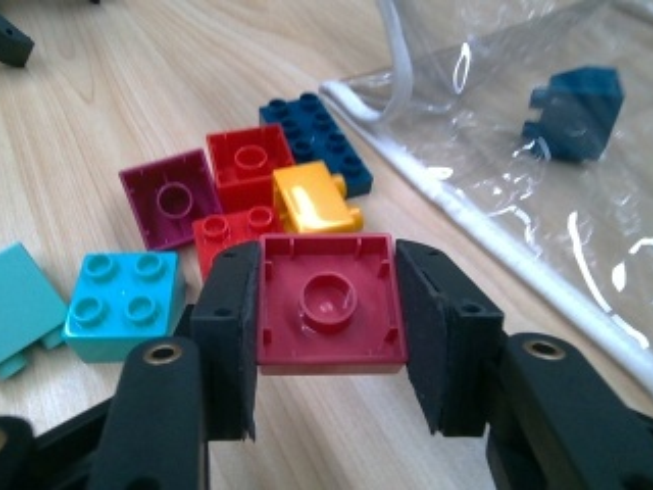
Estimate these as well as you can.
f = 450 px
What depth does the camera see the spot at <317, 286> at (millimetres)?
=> The spot at <317, 286> lies at roughly 97 millimeters from the camera.
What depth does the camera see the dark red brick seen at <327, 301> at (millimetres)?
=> The dark red brick seen at <327, 301> lies at roughly 96 millimeters from the camera.
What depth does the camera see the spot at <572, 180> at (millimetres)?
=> The spot at <572, 180> lies at roughly 212 millimeters from the camera.
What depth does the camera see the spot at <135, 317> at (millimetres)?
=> The spot at <135, 317> lies at roughly 130 millimeters from the camera.
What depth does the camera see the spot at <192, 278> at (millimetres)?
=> The spot at <192, 278> lies at roughly 164 millimeters from the camera.
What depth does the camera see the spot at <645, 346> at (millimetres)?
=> The spot at <645, 346> lies at roughly 162 millimeters from the camera.
